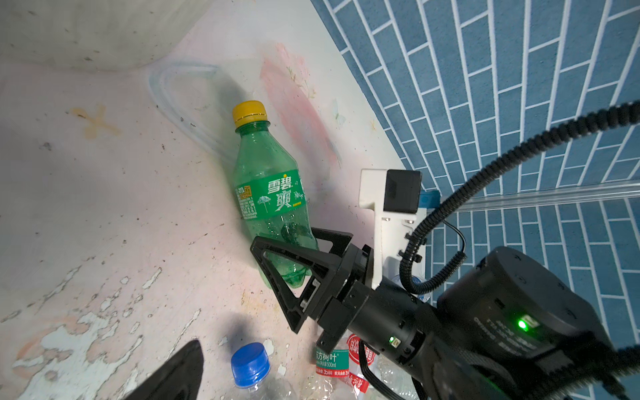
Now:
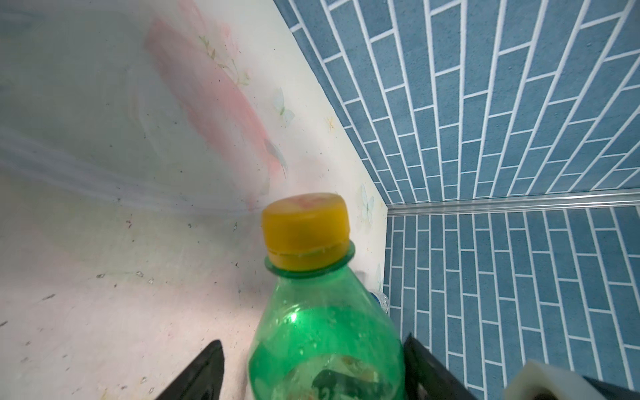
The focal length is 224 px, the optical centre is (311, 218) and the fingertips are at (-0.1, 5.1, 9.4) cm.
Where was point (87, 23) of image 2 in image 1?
[236, 67]
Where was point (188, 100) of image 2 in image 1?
[281, 110]
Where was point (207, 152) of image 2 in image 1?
[292, 145]
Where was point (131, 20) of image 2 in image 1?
[254, 62]
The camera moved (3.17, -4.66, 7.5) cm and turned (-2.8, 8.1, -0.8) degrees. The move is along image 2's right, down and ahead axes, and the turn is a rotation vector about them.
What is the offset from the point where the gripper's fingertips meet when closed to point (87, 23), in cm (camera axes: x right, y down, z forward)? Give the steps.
Match in image 1: (236, 67)
Lens distortion: small
With the camera's turn undone = (236, 67) rotated by (2.8, -8.1, 0.8) degrees = (198, 39)
Shift in x = 198 - 87 = 111 px
Pixels from centre = 198 - 311 = -113 px
Depth = (focal length * move right - pixels from centre * move ahead) / shift = (224 * 3.17 - (-113) * 7.5) / 111 = (710.08 - (-847.5)) / 111 = 1557.58 / 111 = 14.0 cm
Right of the camera: about -13.9 cm
Down from the camera: about -11.4 cm
From the fingertips = (right, down, depth) - fingertips = (-13.9, -11.4, 14.0) - (-0.1, 5.1, 9.4) = (-13.8, -16.5, 4.6) cm
Between the fingers? no
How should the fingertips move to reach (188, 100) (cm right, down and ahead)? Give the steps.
Match in image 1: (281, 110)
Lens distortion: small
With the camera's turn undone = (281, 110) rotated by (2.8, -8.1, 0.8) degrees = (248, 92)
Shift in x = 248 - 188 = 60 px
Pixels from centre = 248 - 311 = -63 px
Depth = (focal length * move right - pixels from centre * move ahead) / shift = (224 * 3.17 - (-63) * 7.5) / 60 = (710.08 - (-472.5)) / 60 = 1182.58 / 60 = 19.7 cm
Right of the camera: about -10.8 cm
Down from the camera: about -9.7 cm
From the fingertips = (right, down, depth) - fingertips = (-10.8, -9.7, 19.7) - (-0.1, 5.1, 9.4) = (-10.7, -14.8, 10.3) cm
Between the fingers? no
